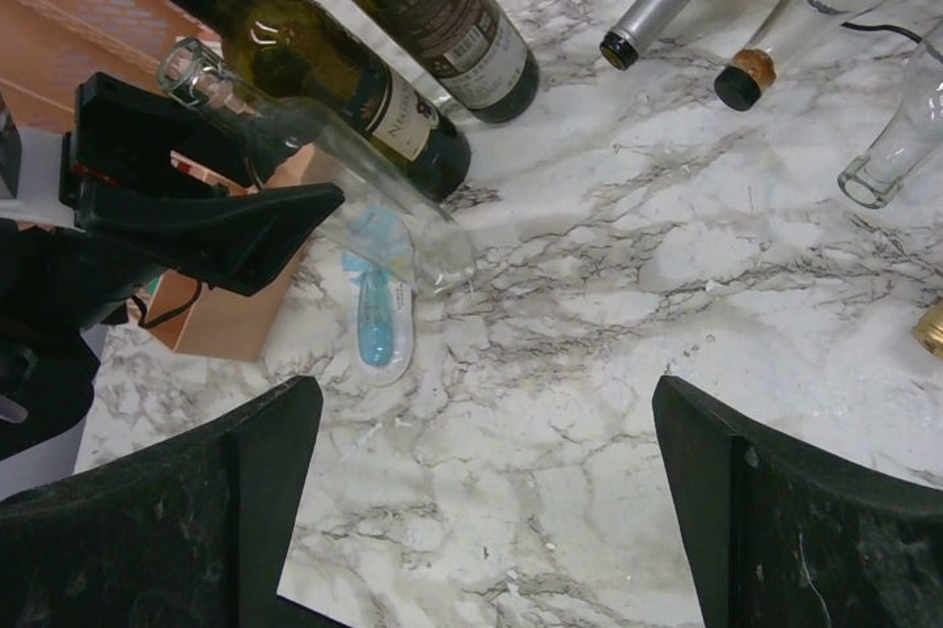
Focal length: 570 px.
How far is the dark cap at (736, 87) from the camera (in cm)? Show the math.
Actual span ≈ 2.9 cm
Opposite edges: (721, 72), (754, 105)
Span in the image = √((754 - 721)² + (105 - 72)²) = 47 px
Depth = focal length · actual span / span in the image = 570 · 2.9 / 47 = 35.2 cm
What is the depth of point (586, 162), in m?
0.453
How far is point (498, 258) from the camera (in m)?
0.474
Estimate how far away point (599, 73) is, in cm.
46.3
